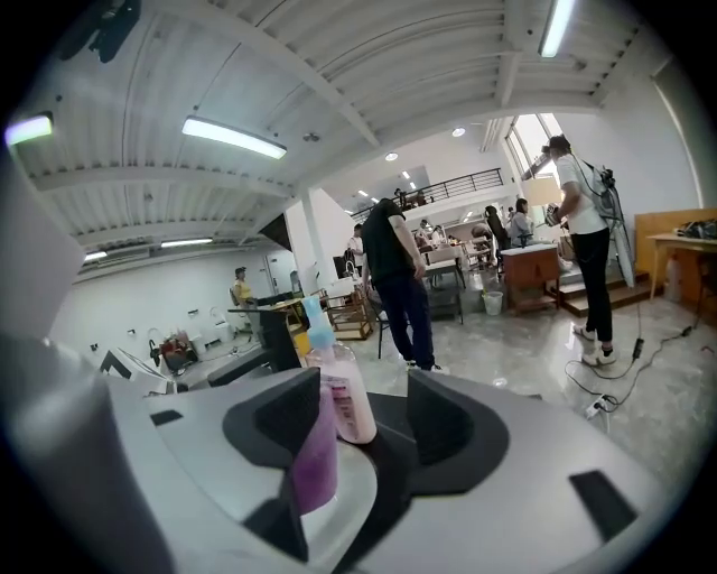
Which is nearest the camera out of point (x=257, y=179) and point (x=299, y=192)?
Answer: Point (x=257, y=179).
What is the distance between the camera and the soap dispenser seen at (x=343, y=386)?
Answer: About 0.5 ft.
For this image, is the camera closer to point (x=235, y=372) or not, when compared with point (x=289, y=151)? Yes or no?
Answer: Yes.
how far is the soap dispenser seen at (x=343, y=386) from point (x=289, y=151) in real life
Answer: About 10.0 ft.
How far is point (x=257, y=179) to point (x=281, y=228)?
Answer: About 7.0 ft.
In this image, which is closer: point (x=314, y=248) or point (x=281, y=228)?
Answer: Point (x=314, y=248).
